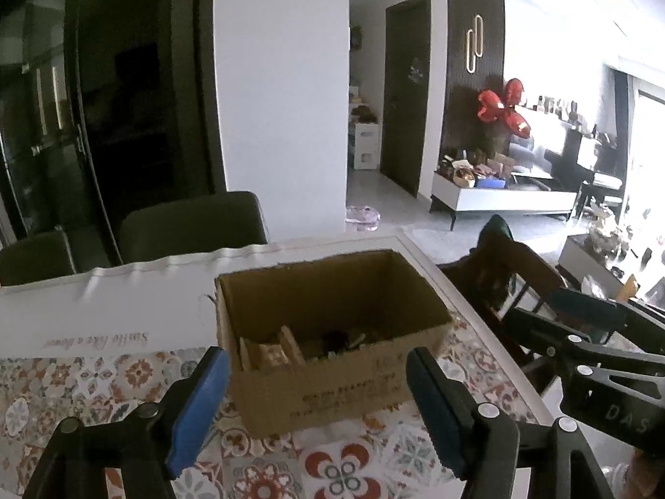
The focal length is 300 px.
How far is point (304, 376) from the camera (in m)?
0.25
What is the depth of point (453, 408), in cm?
7.5
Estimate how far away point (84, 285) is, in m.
0.56
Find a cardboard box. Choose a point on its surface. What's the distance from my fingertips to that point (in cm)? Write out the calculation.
Where the fingertips would meet: at (317, 351), depth ≈ 13.1 cm
Cardboard box: at (373, 292), depth ≈ 41.8 cm
Ahead = object depth - fingertip depth = 41.8 - 13.1 = 28.7 cm
Right of the fingertips ≈ 8.0 cm
Down from the fingertips ≈ -0.8 cm
Distance = √(ahead² + right² + down²) = √(28.7² + 8.0² + (-0.8)²) = 29.8 cm
